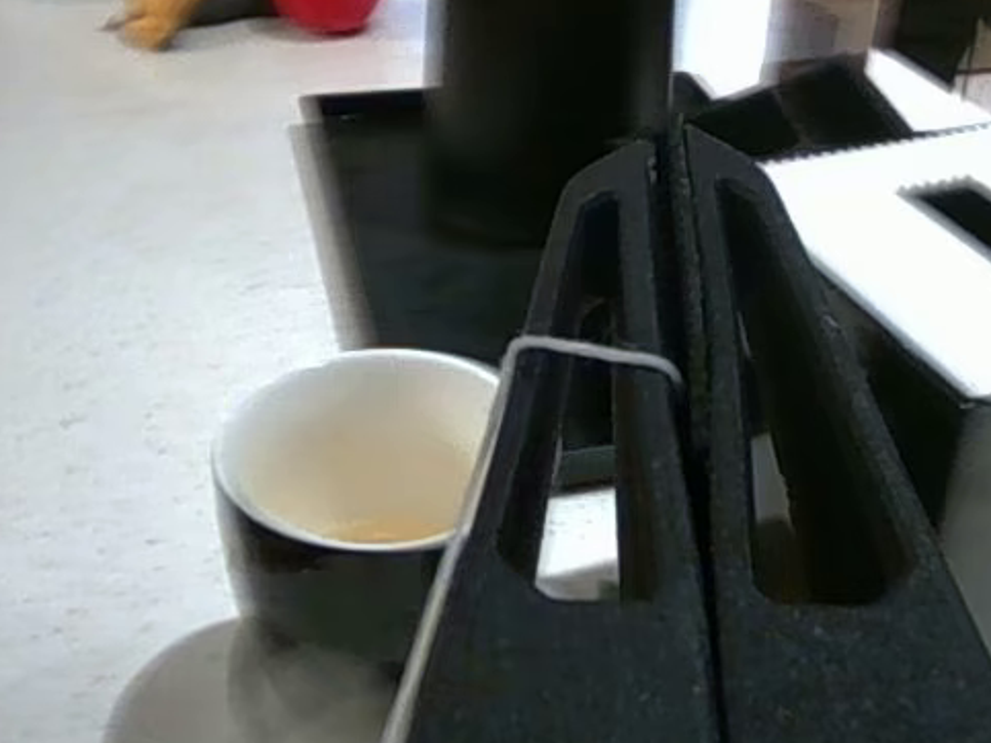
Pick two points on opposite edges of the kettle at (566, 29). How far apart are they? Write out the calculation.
Real size ≈ 11.4 cm
Edge pixels: (432, 23), (672, 35)
Apparent size = √((672 - 432)² + (35 - 23)²) = 240 px
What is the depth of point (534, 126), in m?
0.63
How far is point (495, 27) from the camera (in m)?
0.61
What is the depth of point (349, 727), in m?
0.37
